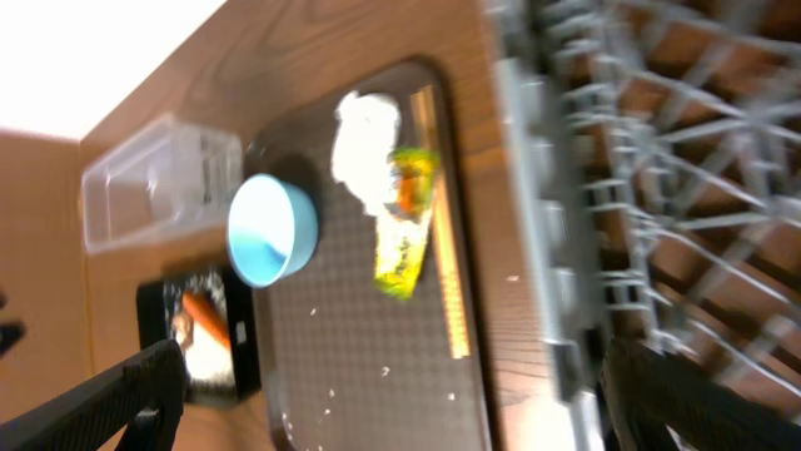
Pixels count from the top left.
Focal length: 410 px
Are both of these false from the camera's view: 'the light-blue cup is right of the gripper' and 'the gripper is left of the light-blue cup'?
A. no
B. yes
B.
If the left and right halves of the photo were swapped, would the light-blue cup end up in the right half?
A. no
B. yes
B.
